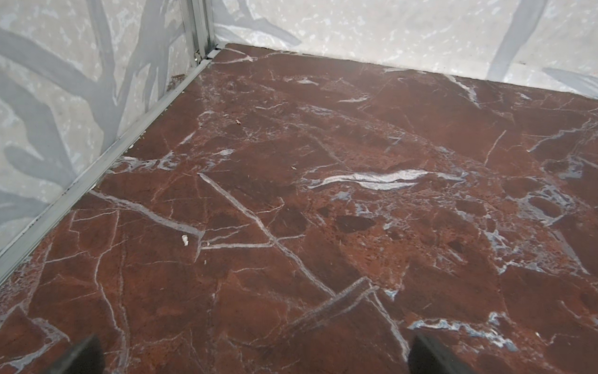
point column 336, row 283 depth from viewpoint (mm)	205
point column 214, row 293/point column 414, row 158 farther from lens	point column 414, row 158
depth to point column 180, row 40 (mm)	427
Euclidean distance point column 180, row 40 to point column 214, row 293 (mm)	366
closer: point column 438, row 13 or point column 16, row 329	point column 16, row 329
